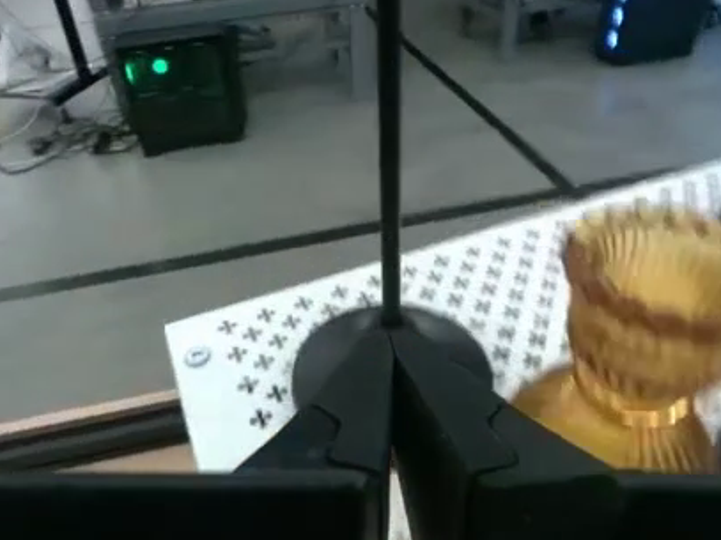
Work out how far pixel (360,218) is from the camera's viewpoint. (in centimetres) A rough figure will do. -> 215 centimetres
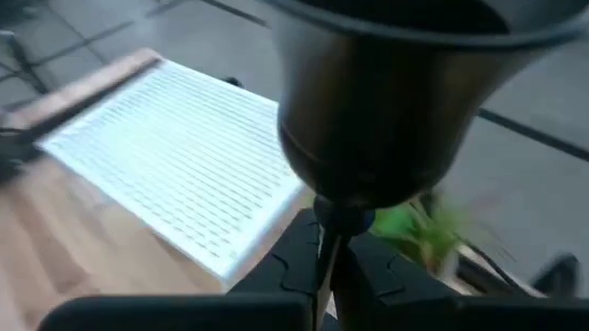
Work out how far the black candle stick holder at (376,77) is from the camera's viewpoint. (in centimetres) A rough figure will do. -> 5 centimetres
